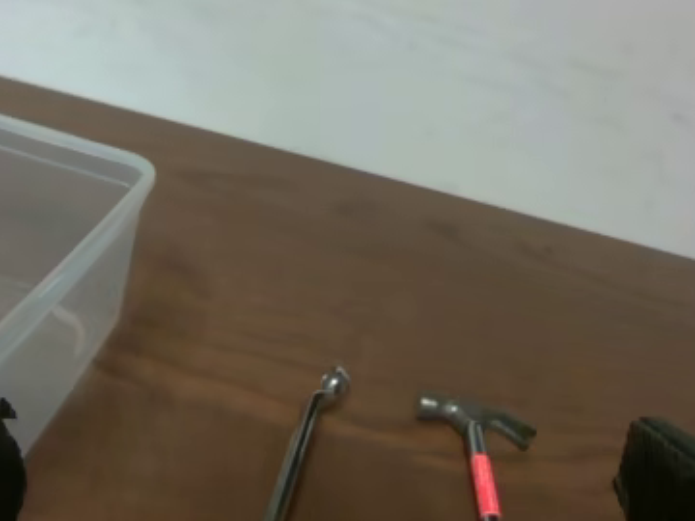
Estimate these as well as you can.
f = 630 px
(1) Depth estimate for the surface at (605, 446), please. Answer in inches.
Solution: 14.8 in
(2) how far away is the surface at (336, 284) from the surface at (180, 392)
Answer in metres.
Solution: 0.155 m
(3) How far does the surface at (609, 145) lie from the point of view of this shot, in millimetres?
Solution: 596 mm
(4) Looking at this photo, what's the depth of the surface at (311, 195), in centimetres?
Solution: 54.8 cm
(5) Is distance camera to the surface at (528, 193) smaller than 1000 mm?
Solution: yes
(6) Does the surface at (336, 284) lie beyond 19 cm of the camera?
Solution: yes
